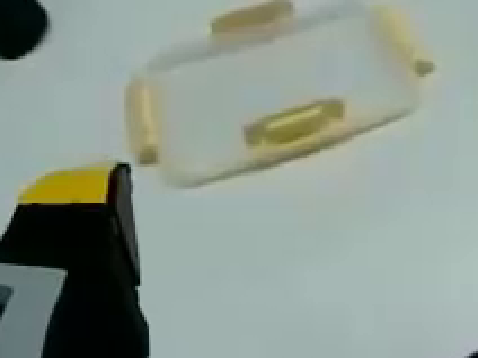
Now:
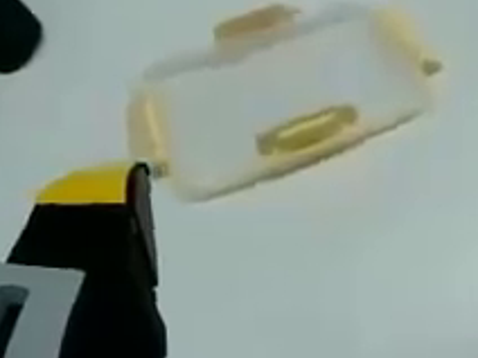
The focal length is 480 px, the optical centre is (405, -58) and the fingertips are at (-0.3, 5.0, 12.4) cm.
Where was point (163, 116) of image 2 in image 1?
[156, 103]
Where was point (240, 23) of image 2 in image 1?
[238, 17]
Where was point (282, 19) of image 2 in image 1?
[283, 14]
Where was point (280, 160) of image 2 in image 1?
[267, 152]
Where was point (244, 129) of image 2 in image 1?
[234, 120]
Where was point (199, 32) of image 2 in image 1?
[199, 25]
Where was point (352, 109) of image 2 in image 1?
[339, 103]
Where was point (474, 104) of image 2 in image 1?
[470, 104]
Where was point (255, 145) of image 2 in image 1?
[243, 135]
